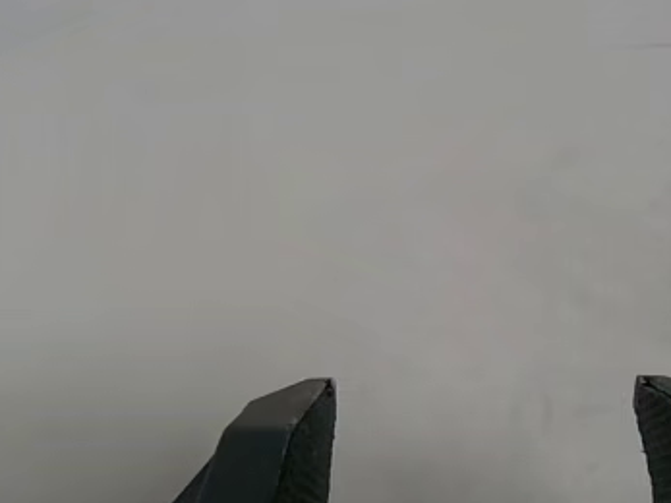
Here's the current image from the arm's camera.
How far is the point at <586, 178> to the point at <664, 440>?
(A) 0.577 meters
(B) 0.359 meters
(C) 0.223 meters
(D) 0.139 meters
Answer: (D) 0.139 meters
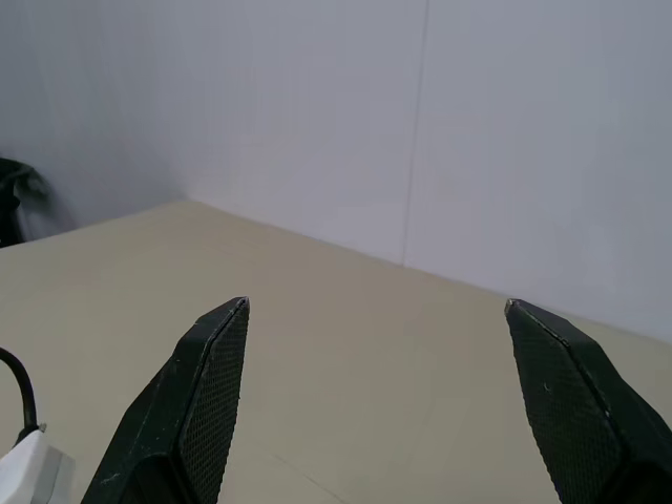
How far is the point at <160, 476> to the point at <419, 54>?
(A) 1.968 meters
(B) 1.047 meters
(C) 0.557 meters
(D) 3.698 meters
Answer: (C) 0.557 meters
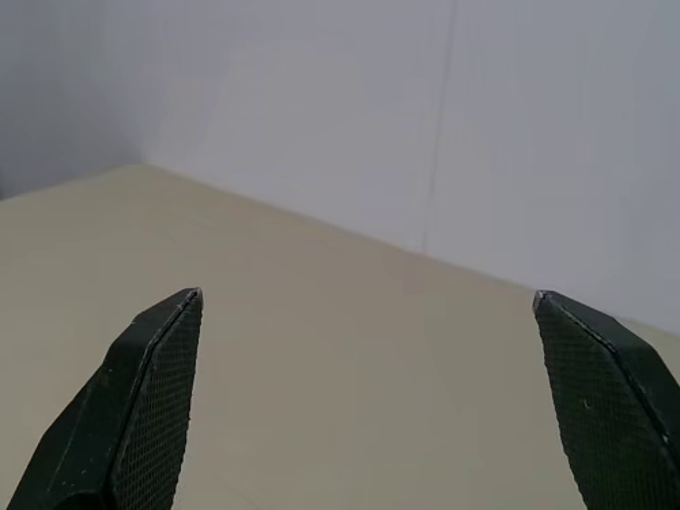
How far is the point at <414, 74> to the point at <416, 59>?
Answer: 0.016 meters
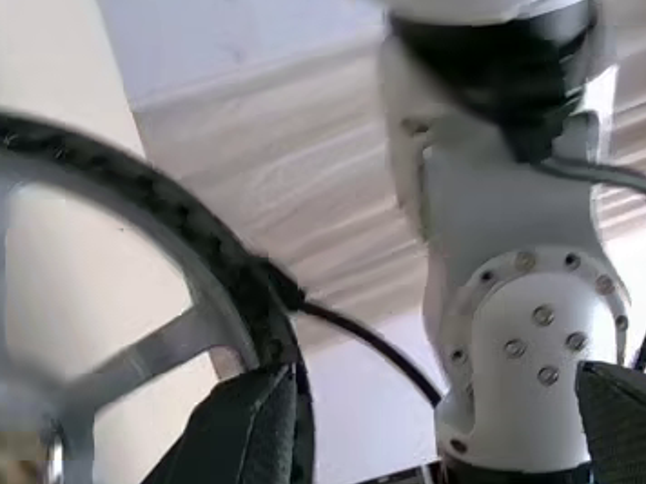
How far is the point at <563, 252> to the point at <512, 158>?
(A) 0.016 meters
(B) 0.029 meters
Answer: (B) 0.029 meters
